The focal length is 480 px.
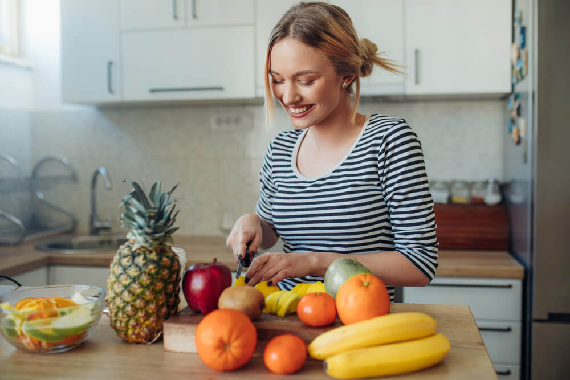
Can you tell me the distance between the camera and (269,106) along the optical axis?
1312 mm

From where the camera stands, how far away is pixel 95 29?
2.48m

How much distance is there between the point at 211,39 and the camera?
2.36 metres

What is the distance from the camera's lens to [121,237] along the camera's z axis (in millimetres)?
2648

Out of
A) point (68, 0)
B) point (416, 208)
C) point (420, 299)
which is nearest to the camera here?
point (416, 208)

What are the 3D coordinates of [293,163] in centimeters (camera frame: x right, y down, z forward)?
(2, -7, 132)

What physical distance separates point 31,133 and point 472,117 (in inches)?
101

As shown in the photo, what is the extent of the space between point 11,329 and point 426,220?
833mm

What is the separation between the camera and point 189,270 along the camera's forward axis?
0.85m

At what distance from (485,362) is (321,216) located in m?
0.57

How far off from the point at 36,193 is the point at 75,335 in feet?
7.52

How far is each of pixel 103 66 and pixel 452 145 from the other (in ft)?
6.14

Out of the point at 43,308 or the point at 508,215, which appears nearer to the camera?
the point at 43,308

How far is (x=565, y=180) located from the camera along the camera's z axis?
1860mm

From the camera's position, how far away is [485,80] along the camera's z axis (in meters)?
2.19

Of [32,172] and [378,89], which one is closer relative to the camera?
[378,89]

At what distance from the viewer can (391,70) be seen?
1.28 m

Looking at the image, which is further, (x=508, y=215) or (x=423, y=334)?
(x=508, y=215)

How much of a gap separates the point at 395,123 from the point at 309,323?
1.93ft

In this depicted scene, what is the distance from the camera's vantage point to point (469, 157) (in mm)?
2506

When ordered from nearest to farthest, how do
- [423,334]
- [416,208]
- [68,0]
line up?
[423,334] < [416,208] < [68,0]

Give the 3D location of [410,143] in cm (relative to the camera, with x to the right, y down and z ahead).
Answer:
(29, -11, 112)

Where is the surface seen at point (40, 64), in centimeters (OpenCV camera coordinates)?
(-146, -75, 284)
